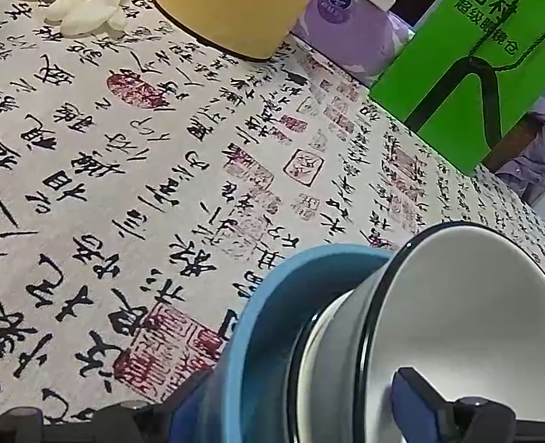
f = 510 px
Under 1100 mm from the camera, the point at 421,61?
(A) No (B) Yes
(B) Yes
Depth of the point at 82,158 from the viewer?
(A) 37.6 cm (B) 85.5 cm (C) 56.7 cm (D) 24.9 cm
(D) 24.9 cm
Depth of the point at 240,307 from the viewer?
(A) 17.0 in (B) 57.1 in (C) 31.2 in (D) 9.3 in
(D) 9.3 in
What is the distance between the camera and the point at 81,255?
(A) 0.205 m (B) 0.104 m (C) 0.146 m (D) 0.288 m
(A) 0.205 m
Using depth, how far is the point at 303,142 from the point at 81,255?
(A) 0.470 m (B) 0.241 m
(B) 0.241 m
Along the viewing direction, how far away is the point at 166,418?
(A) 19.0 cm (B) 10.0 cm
(B) 10.0 cm
